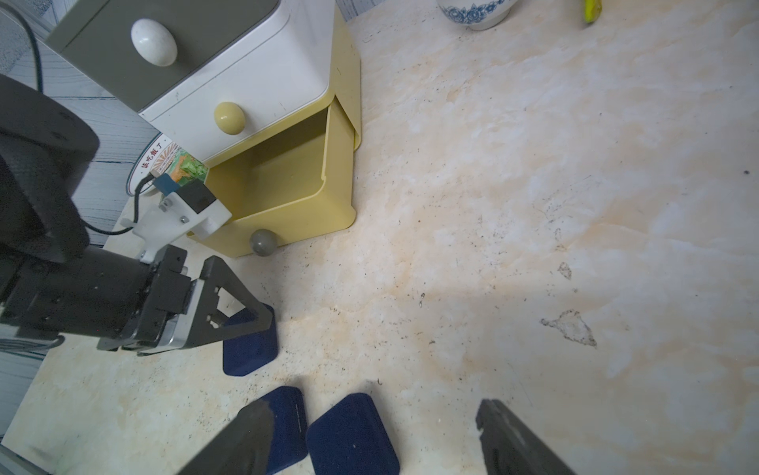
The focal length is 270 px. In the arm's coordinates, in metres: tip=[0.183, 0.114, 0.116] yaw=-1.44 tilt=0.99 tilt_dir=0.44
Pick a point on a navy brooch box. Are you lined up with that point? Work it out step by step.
Navy brooch box: at (251, 350)
Going straight down, the gripper lands at: (444, 400)
Error right in the image ≈ -0.169 m
Error up in the image ≈ 0.036 m
Image right, in the arm's axes = (cos(yaw), sin(yaw)) = (cos(-1.44), sin(-1.44)) = (0.130, -0.991)
Image up, in the arm's axes = (-sin(yaw), cos(yaw)) = (0.991, 0.130)
Move = error right × image right + error up × image up = -0.169 × (0.130, -0.991) + 0.036 × (0.991, 0.130) = (0.014, 0.172) m
Target = tip + move = (0.183, 0.114) + (0.014, 0.172) = (0.197, 0.286) m
Distance to move = √(0.014² + 0.172²) = 0.173 m
Lined up (within 0.02 m)? 0.173 ≥ 0.02, so no
